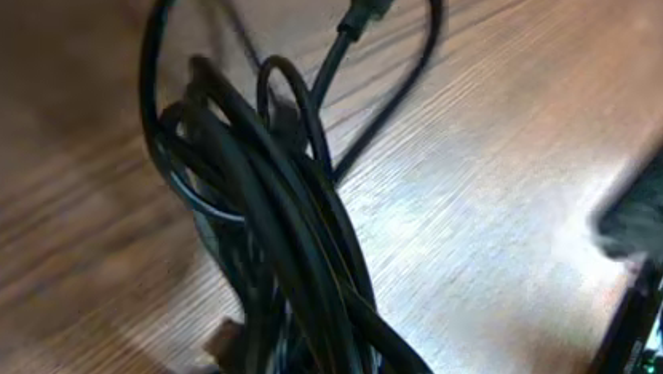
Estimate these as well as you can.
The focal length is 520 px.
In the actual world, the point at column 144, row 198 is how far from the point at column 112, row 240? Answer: approximately 1.5 centimetres
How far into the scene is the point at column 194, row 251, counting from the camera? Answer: approximately 17.4 centimetres
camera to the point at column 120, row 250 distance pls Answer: approximately 15.9 centimetres
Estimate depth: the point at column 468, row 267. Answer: approximately 28.5 centimetres
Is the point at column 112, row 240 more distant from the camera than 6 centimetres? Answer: yes
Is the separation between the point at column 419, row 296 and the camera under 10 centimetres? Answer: no
